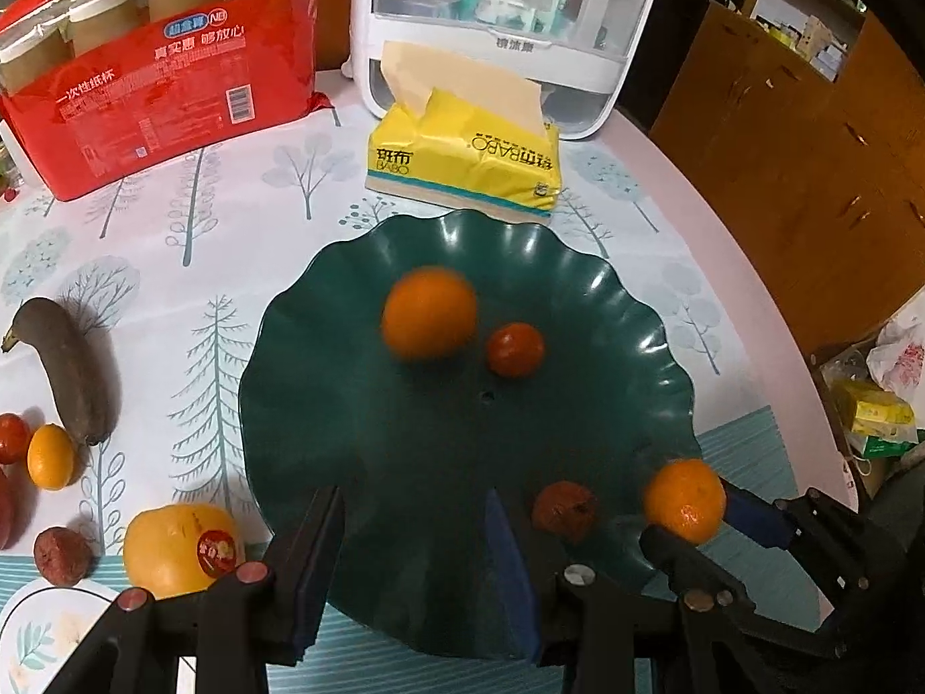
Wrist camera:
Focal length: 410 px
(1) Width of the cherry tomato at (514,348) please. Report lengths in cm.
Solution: Probably around 3.0 cm.
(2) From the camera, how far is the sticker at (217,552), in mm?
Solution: 137 mm or so.
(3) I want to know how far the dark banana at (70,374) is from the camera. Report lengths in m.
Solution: I'd estimate 0.171 m.
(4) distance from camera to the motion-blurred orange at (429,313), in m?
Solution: It's roughly 0.181 m from the lens.
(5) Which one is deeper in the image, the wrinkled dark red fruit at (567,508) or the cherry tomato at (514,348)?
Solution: The cherry tomato, it's more distant.
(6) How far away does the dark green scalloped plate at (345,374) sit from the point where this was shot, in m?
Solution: Maybe 0.207 m.
